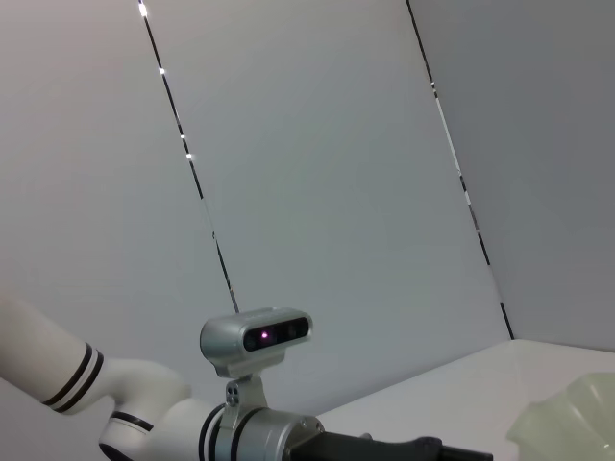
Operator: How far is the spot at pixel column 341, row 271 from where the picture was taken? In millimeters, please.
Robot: About 899 mm.
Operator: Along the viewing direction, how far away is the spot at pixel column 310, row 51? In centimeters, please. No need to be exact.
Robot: About 91 cm.
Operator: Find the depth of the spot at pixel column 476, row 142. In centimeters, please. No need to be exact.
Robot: About 89 cm.
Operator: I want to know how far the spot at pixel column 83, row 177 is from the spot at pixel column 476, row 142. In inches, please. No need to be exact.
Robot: About 23 in.
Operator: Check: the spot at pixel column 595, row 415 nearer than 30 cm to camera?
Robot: No.
